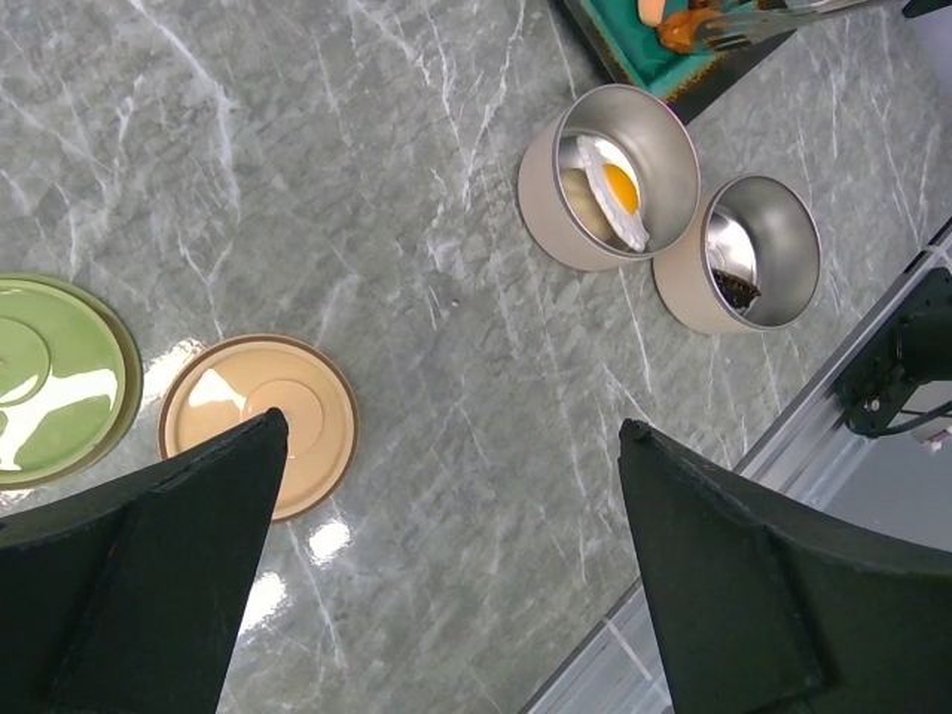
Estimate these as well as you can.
Q1. Is the white fried egg at (618,186) left or right of the gripper, and by how much? A rough figure will do.
A1. Right: 10 centimeters.

Q2. What forward distance along the tool axis separates the fingertips from the white fried egg at (618,186)? A rough figure will do.
A2. Roughly 26 centimeters.

